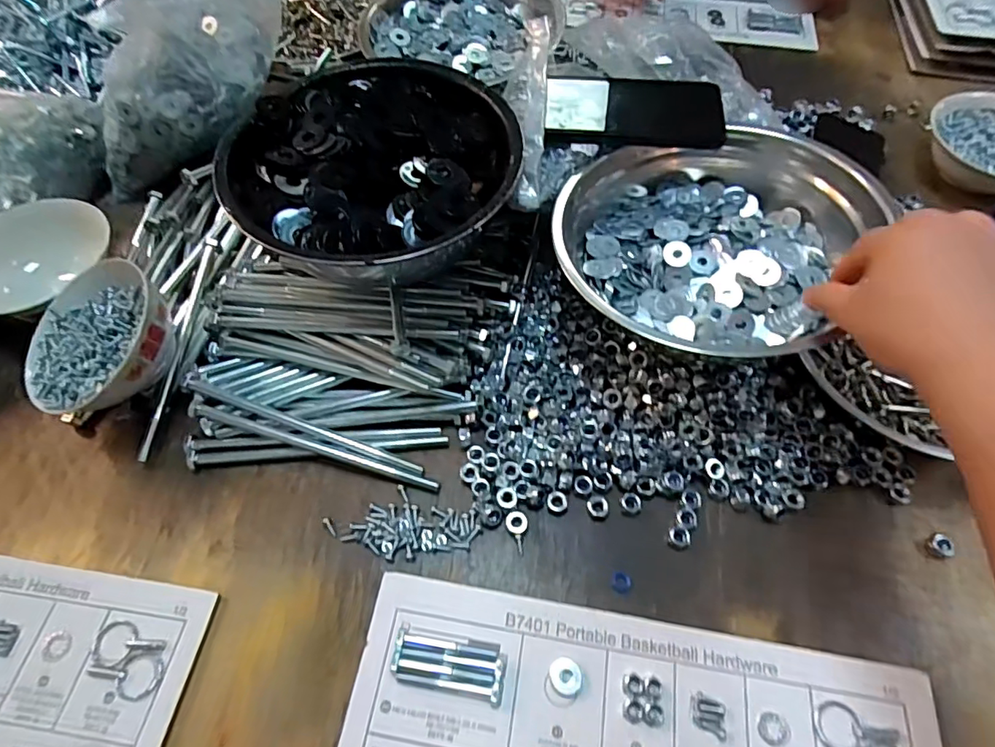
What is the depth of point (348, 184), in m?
0.43
